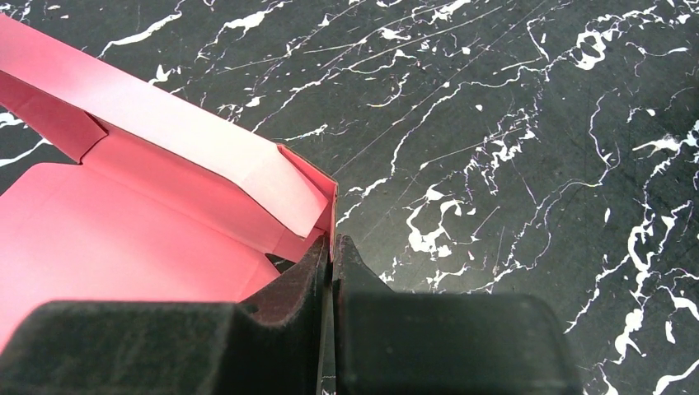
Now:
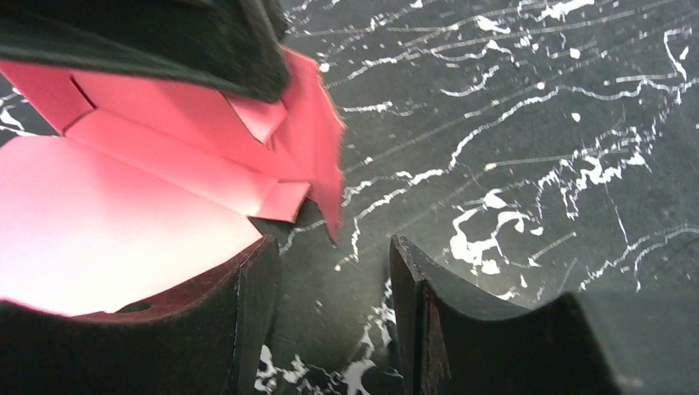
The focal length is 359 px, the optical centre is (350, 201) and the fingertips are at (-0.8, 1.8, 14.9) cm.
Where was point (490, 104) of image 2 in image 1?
[411, 109]
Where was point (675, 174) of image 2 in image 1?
[557, 141]
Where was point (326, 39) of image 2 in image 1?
[249, 72]
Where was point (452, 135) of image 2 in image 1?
[387, 144]
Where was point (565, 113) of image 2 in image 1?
[470, 105]
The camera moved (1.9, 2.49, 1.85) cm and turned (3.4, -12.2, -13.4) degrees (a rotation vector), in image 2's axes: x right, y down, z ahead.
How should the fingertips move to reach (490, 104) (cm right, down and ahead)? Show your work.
Match in image 1: (411, 109)
Lens distortion: small
Without the rotation = (411, 109) rotated by (-3.4, 12.2, 13.4) degrees = (511, 153)
Parallax in y = 153 − 104 = 49 px
Pixels from centre = 153 − 201 = -48 px
Depth = (focal length × move down − pixels from centre × move ahead) ÷ parallax = (359 × 2.49 − (-48) × 1.85) ÷ 49 = (893.91 − (-88.8)) ÷ 49 = 982.71 ÷ 49 = 20.1 cm
Right of the camera = (x − centre x) × depth ÷ focal length = (490 − 350) × 20.1 ÷ 359 = 7.8 cm
Down from the camera = (y − centre y) × depth ÷ focal length = (104 − 201) × 20.1 ÷ 359 = -5.4 cm
Offset = (right, down, depth) − fingertips = (7.8, -5.4, 20.1) − (-0.8, 1.8, 14.9) = (8.6, -7.2, 5.2) cm
Between the fingers? no
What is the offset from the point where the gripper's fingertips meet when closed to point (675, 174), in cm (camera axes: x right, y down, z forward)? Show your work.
Match in image 1: (557, 141)
Lens distortion: small
Without the rotation = (557, 141) rotated by (-3.4, 12.2, 13.4) degrees = (681, 222)
Parallax in y = 222 − 174 = 48 px
Pixels from centre = 222 − 201 = 21 px
Depth = (focal length × move down − pixels from centre × move ahead) ÷ parallax = (359 × 2.49 − 21 × 1.85) ÷ 48 = (893.91 − 38.85) ÷ 48 = 855.06 ÷ 48 = 17.8 cm
Right of the camera ≈ 16.4 cm
Down from the camera ≈ -1.3 cm
Offset = (right, down, depth) − fingertips = (16.4, -1.3, 17.8) − (-0.8, 1.8, 14.9) = (17.2, -3.1, 2.9) cm
Between the fingers? no
